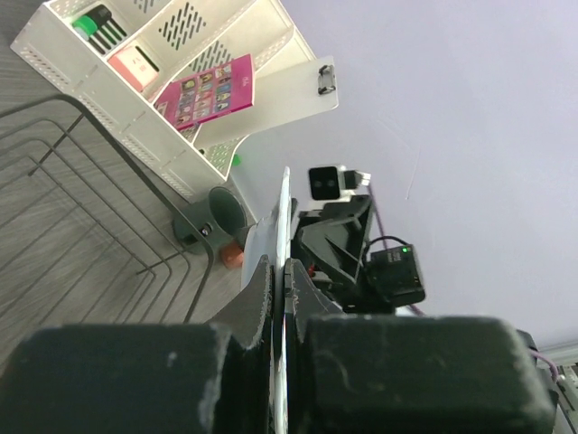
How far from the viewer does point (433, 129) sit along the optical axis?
719mm

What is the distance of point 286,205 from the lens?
15.8 cm

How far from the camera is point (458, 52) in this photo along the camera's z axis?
66.5 cm

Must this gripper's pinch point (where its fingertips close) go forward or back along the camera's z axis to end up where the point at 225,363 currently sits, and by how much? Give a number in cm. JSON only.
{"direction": "back", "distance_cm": 11.3}

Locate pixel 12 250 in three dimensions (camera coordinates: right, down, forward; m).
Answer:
(-0.289, 0.032, 0.365)

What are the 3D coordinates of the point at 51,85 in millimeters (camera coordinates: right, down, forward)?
(-331, -186, 488)

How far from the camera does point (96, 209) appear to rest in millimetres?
469

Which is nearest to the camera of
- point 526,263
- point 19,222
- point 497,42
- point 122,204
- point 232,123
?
point 19,222

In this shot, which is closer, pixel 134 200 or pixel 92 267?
pixel 92 267

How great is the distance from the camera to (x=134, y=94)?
0.494 metres

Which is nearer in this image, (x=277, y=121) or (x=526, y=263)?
(x=277, y=121)

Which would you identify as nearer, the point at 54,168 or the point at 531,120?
the point at 54,168

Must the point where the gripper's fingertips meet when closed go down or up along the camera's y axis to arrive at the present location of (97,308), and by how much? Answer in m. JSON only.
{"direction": "down", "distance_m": 0.088}

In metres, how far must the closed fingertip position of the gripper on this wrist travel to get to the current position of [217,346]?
0.115

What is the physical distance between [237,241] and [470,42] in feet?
1.855

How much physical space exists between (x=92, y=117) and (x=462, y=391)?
1.421 ft

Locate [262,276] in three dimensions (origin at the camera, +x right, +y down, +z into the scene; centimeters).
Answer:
(-0.9, 1.9, 11.7)

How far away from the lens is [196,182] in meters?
0.598

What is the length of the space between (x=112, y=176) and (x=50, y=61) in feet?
0.549

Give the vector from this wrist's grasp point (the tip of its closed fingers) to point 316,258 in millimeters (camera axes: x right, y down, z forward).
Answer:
(26, 15, 156)

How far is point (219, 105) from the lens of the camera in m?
0.570

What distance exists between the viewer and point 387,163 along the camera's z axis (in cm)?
76.2

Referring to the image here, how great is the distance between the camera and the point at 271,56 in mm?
624

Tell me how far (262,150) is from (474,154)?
456 millimetres

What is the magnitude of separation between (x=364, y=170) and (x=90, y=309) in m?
0.582

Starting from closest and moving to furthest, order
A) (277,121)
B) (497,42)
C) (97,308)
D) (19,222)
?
(19,222), (97,308), (277,121), (497,42)

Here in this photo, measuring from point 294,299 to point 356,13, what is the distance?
742 millimetres
